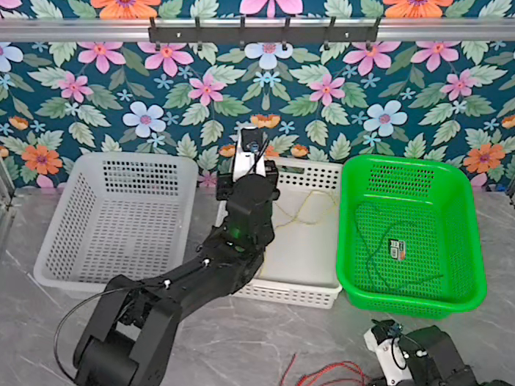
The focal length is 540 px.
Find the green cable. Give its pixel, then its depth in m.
(371, 258), 1.094 m
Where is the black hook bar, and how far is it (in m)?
(286, 33), 0.932 m
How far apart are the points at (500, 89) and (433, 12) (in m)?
0.236
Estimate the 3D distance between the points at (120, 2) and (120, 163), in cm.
34.1
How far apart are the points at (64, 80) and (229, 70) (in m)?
0.319
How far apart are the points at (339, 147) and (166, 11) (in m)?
0.463
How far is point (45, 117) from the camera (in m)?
1.104
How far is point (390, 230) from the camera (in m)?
1.140
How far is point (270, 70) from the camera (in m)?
1.032
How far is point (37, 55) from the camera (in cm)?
99.5
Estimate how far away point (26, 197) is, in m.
1.230
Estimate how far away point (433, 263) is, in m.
1.094
